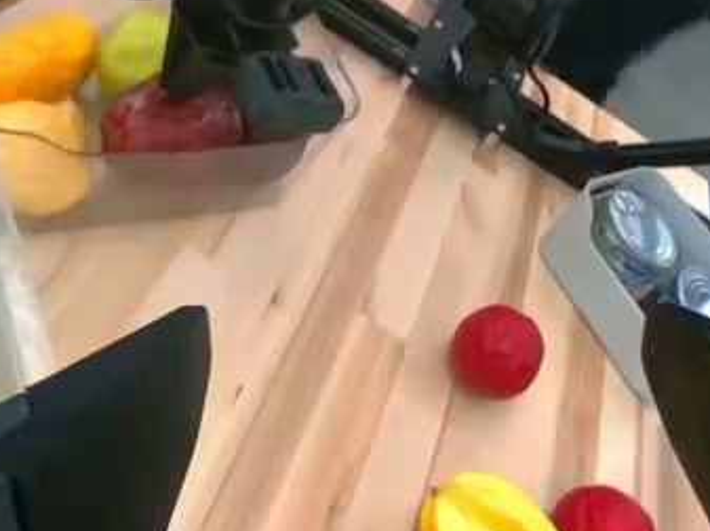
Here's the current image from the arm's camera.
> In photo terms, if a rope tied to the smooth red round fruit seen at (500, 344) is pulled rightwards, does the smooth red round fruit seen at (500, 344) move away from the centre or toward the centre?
away from the centre
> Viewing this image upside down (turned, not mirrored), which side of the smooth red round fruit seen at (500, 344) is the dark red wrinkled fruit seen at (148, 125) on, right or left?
right
